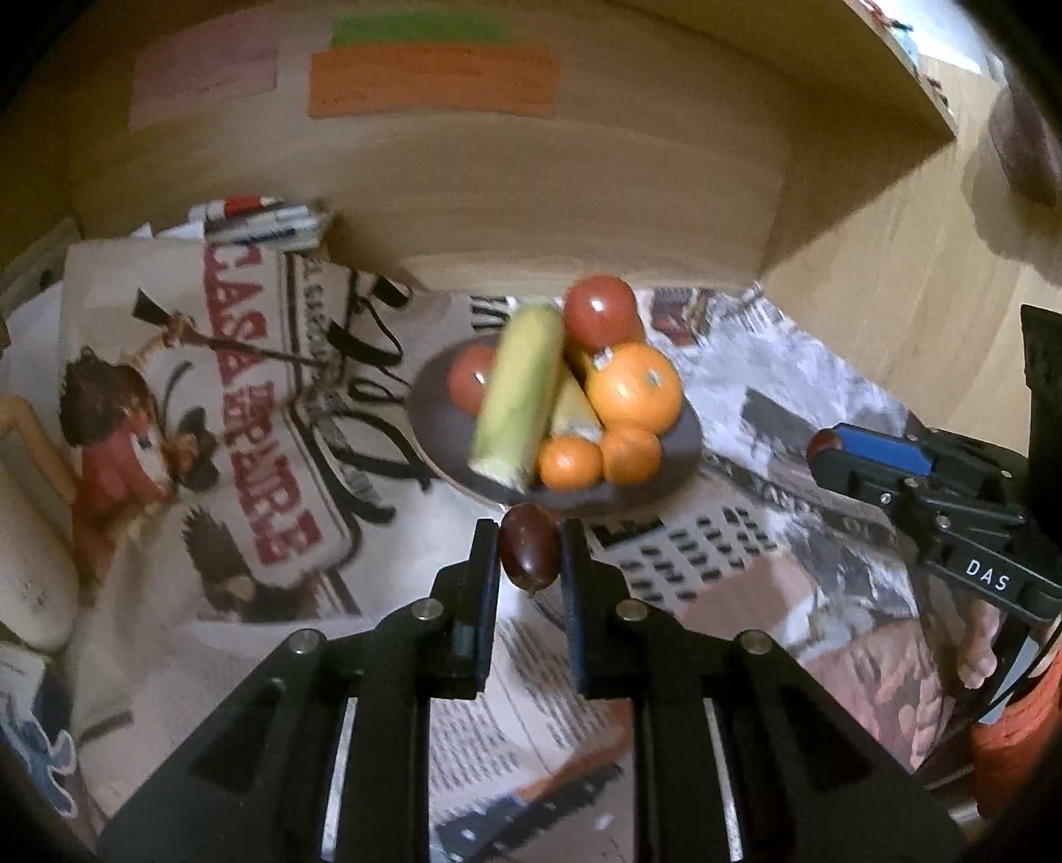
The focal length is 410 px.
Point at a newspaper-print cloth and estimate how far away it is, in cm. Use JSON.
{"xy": [256, 498], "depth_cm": 19.5}
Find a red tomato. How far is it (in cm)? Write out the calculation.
Location: (466, 382)
Edge pixels: (459, 409), (477, 344)
Span in the image = √((477 − 459)² + (409 − 344)²) = 67 px
True span ≈ 4.3 cm
Depth = focal length × true span / span in the image = 410 × 4.3 / 67 = 26.3 cm
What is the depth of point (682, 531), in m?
0.219
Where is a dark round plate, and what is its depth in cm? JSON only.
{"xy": [444, 429], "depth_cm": 24.3}
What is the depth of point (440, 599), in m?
0.084
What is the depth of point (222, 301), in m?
0.181
